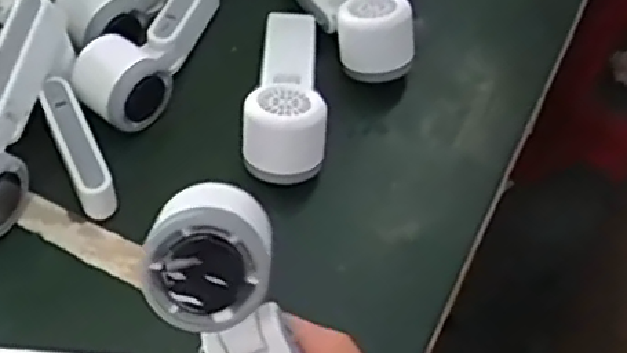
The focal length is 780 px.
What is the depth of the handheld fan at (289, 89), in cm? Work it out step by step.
Edge pixels: (284, 13), (284, 186)
Physical size ≈ 13.1 cm
Apparent size = 186 - 13 = 173 px
Depth = focal length · physical size / apparent size = 780 · 13.1 / 173 = 59.1 cm
